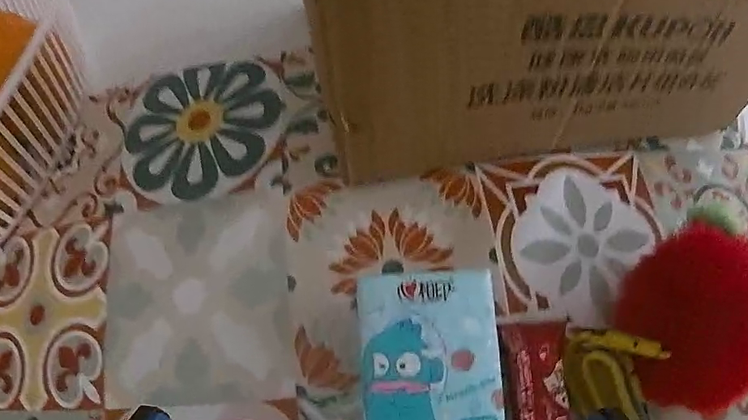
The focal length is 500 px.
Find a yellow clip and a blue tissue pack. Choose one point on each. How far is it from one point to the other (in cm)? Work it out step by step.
Yellow clip: at (608, 377), depth: about 17.6 cm
Blue tissue pack: at (433, 369), depth: about 17.4 cm
Difference across the image: about 7.0 cm
Depth difference = 17.6 - 17.4 = 0.2 cm
Total distance = sqrt(difference across the image^2 + depth difference^2) = sqrt(7.0^2 + 0.2^2) = 7.0 cm
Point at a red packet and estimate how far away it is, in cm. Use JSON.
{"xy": [539, 385], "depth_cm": 18.1}
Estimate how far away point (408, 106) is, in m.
0.178
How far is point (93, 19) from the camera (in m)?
0.294
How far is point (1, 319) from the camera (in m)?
0.215
